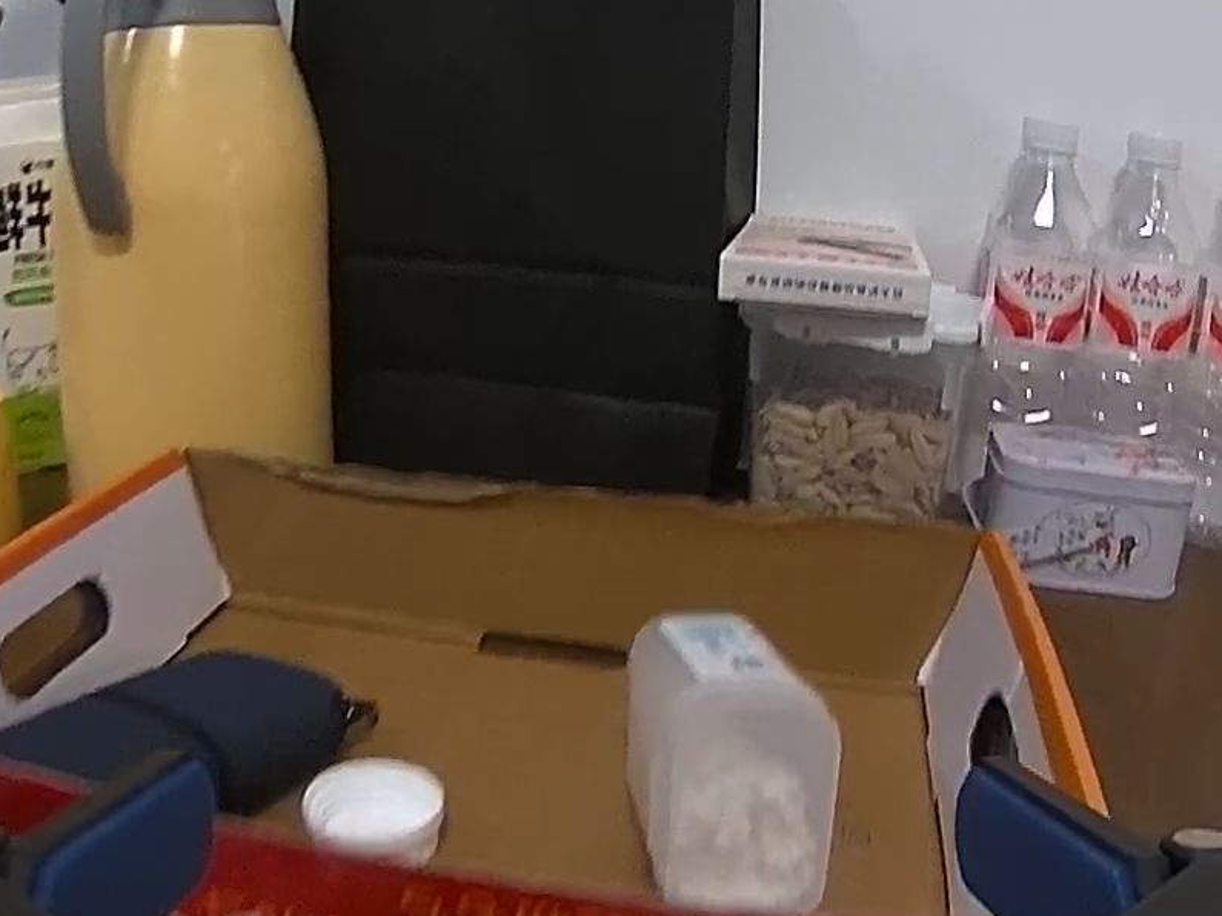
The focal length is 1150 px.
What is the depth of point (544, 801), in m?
0.358
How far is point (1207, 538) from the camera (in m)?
0.592
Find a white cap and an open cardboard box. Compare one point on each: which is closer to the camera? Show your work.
White cap: at (375, 809), depth ≈ 31.7 cm
Open cardboard box: at (587, 540), depth ≈ 43.0 cm
Depths: 31.7 < 43.0
Closer to the camera: white cap
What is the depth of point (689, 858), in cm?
28.0
